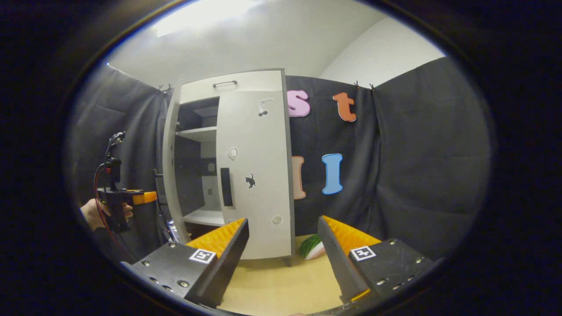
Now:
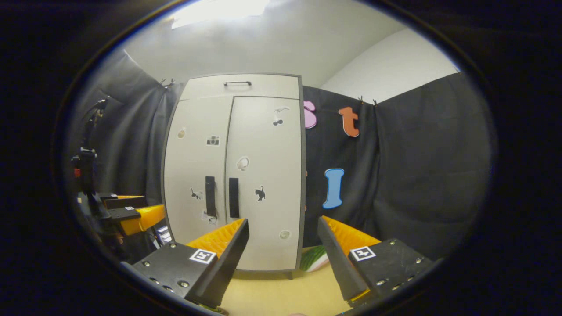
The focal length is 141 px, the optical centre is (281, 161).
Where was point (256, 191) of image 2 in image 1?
[246, 179]
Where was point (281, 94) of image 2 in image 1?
[265, 87]
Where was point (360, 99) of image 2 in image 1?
[356, 84]
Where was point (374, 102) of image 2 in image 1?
[370, 86]
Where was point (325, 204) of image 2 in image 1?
[324, 190]
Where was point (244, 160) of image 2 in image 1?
[233, 151]
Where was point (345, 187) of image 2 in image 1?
[345, 172]
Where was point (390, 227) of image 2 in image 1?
[394, 213]
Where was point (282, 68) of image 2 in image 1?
[277, 59]
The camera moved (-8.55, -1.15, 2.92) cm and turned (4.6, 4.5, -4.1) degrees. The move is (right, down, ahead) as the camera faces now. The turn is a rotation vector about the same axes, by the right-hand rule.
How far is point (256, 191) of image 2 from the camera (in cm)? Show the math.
Same point in image 1: (246, 179)
Lens distortion: small
With the camera's turn undone = (246, 179) rotated by (-4.6, -4.5, 4.1) degrees = (232, 188)
Parallax in x = 232 - 256 = -24 px
Pixels from centre = 232 - 281 = -49 px
Depth = (focal length * move right - pixels from centre * move ahead) / parallax = (141 * (-8.55) - (-49) * 2.92) / (-24) = (-1205.55 - (-143.08)) / (-24) = -1062.47 / (-24) = 44.3 cm
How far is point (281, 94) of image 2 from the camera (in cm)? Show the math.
Same point in image 1: (265, 87)
Lens distortion: too large to triangulate
Depth: about 50.9 cm
